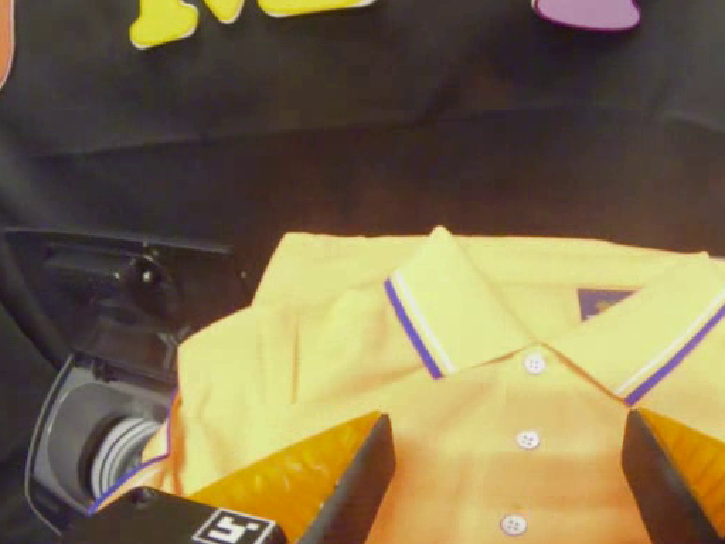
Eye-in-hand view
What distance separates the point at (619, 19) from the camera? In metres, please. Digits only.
0.385
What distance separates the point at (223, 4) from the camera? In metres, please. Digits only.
0.455
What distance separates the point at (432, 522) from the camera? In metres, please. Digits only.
0.127
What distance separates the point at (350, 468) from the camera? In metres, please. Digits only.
0.117
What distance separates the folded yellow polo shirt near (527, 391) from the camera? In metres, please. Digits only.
0.156
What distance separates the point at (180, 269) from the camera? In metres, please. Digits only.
0.354
